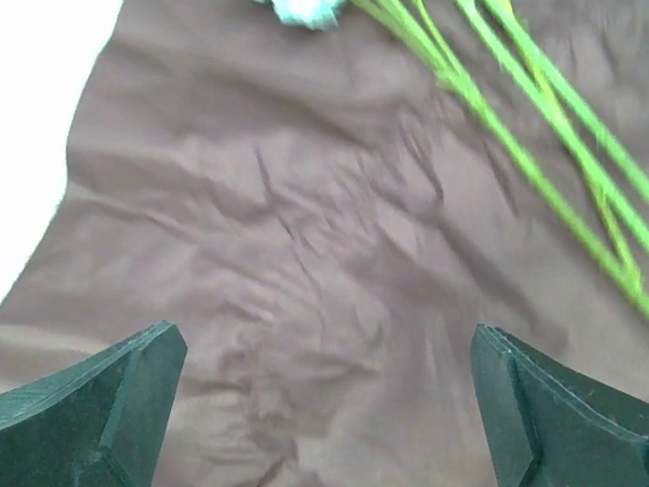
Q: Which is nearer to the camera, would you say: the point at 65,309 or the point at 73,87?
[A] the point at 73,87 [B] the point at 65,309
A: B
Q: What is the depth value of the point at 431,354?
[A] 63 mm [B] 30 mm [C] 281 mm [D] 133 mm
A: C
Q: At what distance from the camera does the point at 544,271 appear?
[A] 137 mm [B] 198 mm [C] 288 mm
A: C
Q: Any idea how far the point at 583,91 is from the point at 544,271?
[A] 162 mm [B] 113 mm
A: B
